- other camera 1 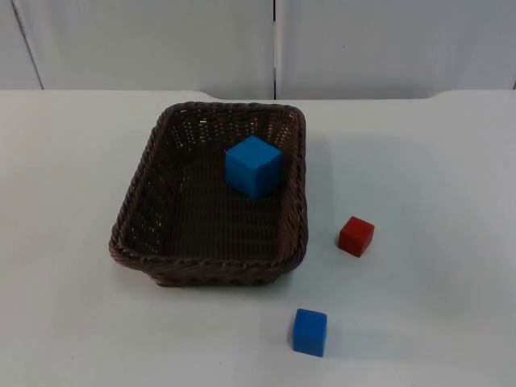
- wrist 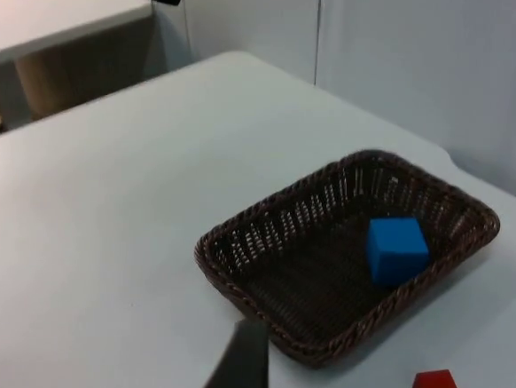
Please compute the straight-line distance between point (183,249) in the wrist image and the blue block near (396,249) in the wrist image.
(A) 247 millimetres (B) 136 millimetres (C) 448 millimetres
(A)

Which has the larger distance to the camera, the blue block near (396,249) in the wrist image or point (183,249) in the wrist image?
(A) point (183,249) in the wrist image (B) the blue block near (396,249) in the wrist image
(A)

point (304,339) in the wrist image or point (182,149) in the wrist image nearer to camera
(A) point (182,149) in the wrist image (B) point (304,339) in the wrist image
(B)

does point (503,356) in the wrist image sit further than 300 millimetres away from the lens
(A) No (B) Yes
(B)

